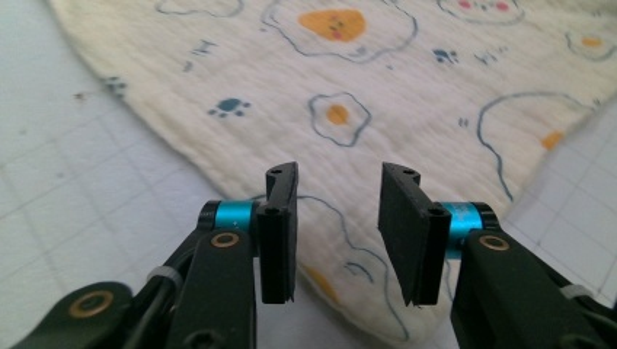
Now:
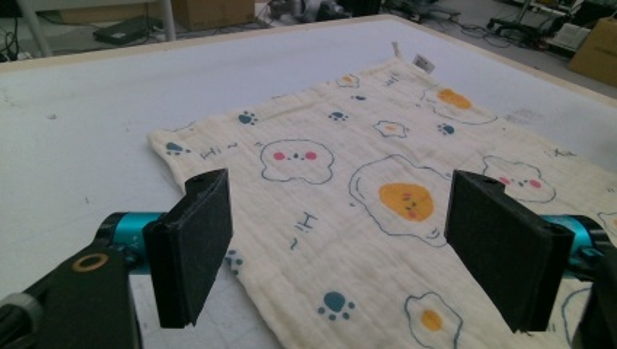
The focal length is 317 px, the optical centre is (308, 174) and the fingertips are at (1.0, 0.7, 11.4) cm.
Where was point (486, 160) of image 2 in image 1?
out of view
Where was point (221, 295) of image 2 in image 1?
[107, 116]
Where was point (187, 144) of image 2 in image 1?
out of view
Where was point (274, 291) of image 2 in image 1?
[161, 104]
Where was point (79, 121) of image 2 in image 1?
out of view
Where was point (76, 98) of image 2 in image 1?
out of view
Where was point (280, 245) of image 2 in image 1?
[171, 69]
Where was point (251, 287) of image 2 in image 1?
[136, 104]
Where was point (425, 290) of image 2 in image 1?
[337, 91]
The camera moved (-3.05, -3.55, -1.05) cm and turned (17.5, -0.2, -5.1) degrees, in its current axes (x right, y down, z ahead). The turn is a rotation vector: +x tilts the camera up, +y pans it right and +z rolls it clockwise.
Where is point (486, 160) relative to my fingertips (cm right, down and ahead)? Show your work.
Same point in image 1: out of view, so can't triangulate
Depth ≈ 26.0 cm
Right of the camera = (x - centre x) × depth / focal length = (486 - 308) × 26.0 / 317 = 14.6 cm
Down from the camera = (y - centre y) × depth / focal length = (160 - 174) × 26.0 / 317 = -1.1 cm
From the fingertips = (right, down, depth) - fingertips = (14.6, -1.1, 26.0) - (1.0, 0.7, 11.4) = (13.6, -1.8, 14.6) cm
Would the fingertips close on that exact spot? no
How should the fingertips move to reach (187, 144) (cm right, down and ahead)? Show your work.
Same point in image 1: out of view, so can't triangulate
Depth ≈ 22.9 cm
Right of the camera = (x - centre x) × depth / focal length = (187 - 308) × 22.9 / 317 = -8.7 cm
Down from the camera = (y - centre y) × depth / focal length = (144 - 174) × 22.9 / 317 = -2.2 cm
From the fingertips = (right, down, depth) - fingertips = (-8.7, -2.2, 22.9) - (1.0, 0.7, 11.4) = (-9.7, -2.9, 11.5) cm
Would the fingertips close on that exact spot? no
